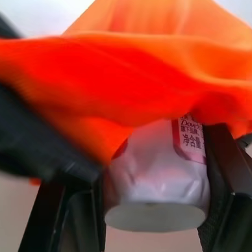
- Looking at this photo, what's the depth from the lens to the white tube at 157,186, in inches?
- I'd say 2.4 in.
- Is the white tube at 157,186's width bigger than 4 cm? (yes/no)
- No
